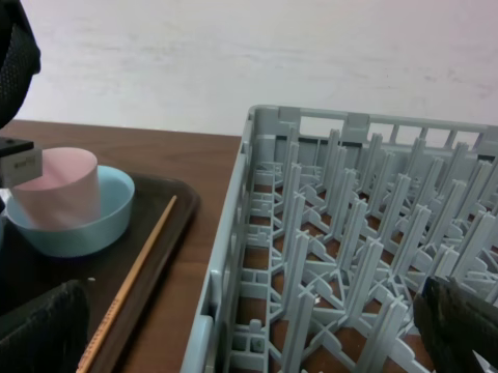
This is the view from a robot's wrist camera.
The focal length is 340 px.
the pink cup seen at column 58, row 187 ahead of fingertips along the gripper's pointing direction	17.7 centimeters.
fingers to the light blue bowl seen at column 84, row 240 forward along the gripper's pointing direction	18.8 centimeters.
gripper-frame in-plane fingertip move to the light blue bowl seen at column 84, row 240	Left: 15.2 centimeters, then down: 10.5 centimeters.
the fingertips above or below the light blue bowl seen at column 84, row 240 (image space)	Below.
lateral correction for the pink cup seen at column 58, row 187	Left.
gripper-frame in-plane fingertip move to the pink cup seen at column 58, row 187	Left: 15.6 centimeters, then down: 4.5 centimeters.
